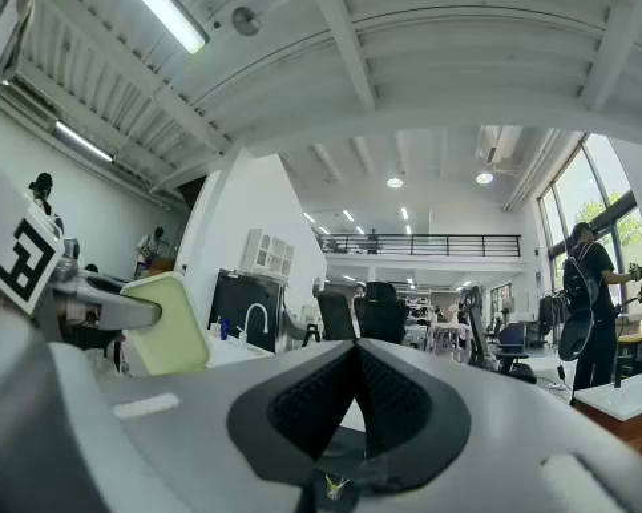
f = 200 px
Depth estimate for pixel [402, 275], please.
~6.70 m
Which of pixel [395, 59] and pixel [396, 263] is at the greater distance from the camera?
Pixel [396, 263]
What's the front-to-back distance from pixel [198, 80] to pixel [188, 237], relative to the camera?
~1.07 m
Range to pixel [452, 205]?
~5.73 m
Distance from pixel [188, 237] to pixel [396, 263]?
~5.67 m
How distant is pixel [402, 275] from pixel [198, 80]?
~7.10 m
